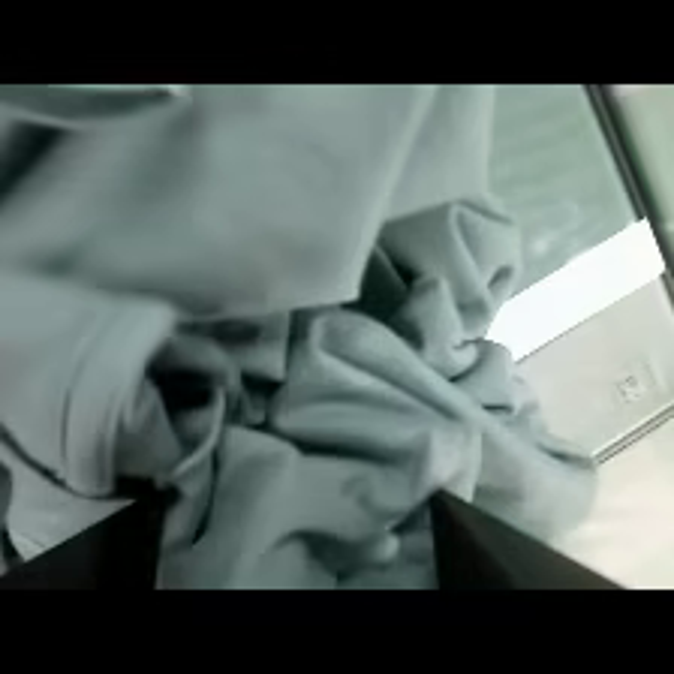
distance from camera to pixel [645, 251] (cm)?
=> About 30.0 centimeters from the camera.
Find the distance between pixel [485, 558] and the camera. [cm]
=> Its depth is about 15.6 centimeters.
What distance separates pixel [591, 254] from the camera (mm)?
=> Looks like 296 millimeters.
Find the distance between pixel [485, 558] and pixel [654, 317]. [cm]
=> About 20.7 centimeters, straight-line.
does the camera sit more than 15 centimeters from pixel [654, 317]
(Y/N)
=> Y
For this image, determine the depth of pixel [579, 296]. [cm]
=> That's 30.1 centimeters.
